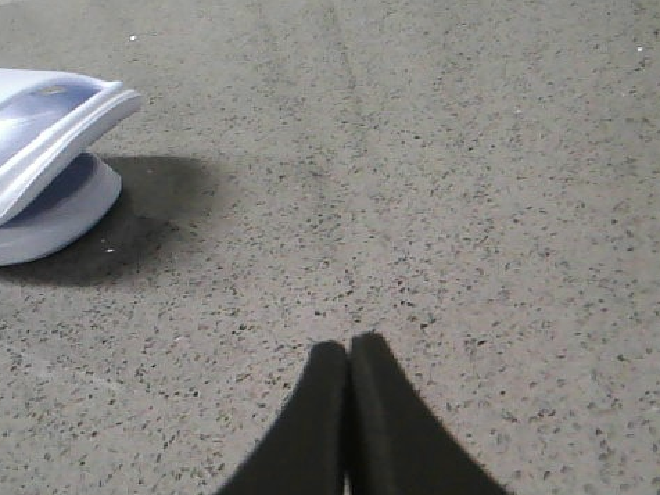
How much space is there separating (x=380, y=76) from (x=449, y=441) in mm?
341

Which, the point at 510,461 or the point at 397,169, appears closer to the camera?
the point at 510,461

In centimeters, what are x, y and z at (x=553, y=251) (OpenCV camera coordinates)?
(8.7, 0.2, 26.3)

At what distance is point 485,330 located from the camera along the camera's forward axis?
0.804 ft

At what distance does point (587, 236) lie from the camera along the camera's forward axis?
0.264 m

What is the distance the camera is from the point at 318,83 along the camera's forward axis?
16.32 inches

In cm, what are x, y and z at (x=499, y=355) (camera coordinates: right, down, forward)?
(5.9, 3.7, 23.6)

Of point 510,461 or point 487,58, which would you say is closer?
point 510,461

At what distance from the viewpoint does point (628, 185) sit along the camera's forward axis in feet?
0.911

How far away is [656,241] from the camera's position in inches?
9.93

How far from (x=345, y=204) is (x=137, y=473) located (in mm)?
145

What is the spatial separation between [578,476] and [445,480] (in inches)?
5.73

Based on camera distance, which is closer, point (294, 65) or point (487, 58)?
point (487, 58)

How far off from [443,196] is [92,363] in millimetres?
167

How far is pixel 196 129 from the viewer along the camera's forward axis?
0.414 meters

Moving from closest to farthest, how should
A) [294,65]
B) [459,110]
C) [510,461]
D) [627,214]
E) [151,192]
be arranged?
1. [510,461]
2. [627,214]
3. [459,110]
4. [151,192]
5. [294,65]

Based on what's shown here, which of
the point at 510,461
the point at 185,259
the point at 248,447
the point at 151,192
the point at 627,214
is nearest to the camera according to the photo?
the point at 510,461

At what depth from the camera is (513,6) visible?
41.7 centimetres

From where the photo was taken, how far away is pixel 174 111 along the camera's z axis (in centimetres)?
44.0

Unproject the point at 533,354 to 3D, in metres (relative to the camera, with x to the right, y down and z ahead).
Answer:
(0.069, 0.036, 0.233)

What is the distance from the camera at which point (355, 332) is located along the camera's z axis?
0.262 meters

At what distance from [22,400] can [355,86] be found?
9.39 inches
